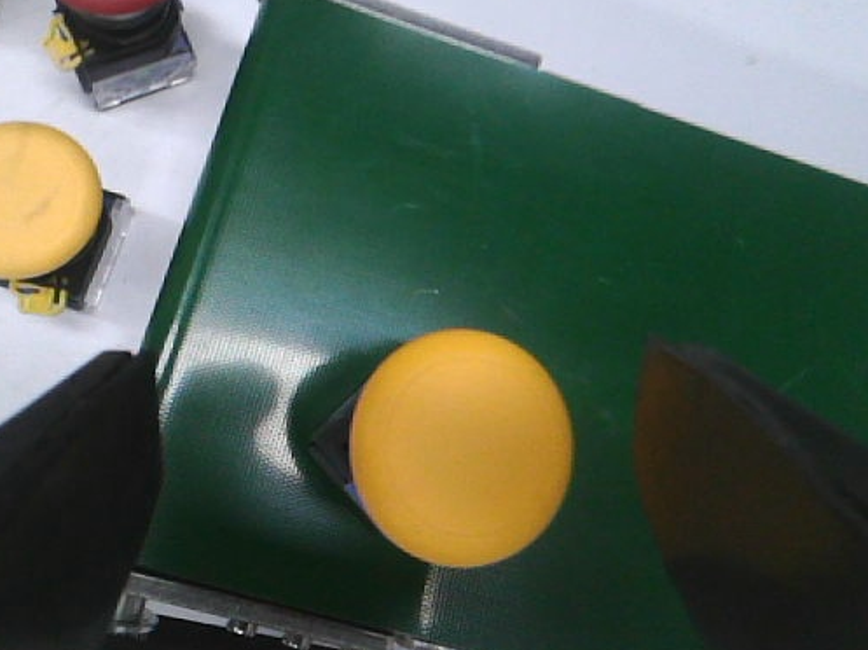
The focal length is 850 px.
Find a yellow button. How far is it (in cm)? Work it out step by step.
Pixel: (460, 430)
Opposite edges: (461, 331), (461, 567)
Size in pixels = 567 − 331 = 236 px
Real size ≈ 4.0 cm
Distance = focal length × real size ÷ size in pixels = 850 × 4.0 ÷ 236 = 14.4 cm
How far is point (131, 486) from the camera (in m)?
0.102
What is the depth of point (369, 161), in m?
0.228
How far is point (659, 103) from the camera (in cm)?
32.7
